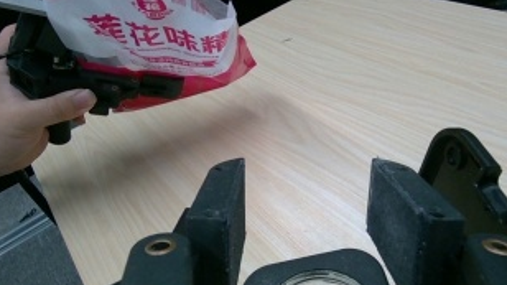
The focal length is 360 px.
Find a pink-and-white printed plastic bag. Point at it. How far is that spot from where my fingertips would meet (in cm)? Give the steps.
Where the fingertips would meet: at (305, 185), depth ~ 11.2 cm
Pink-and-white printed plastic bag: at (135, 17), depth ~ 26.0 cm
Ahead = object depth - fingertip depth = 26.0 - 11.2 = 14.8 cm
Right of the fingertips ~ -11.2 cm
Down from the fingertips ~ -11.4 cm
Straight-line distance = sqrt(ahead**2 + right**2 + down**2) = sqrt(14.8**2 + (-11.2)**2 + (-11.4)**2) = 21.8 cm
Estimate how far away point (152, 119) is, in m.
0.455
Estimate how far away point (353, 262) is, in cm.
18.2
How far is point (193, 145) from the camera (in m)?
0.403
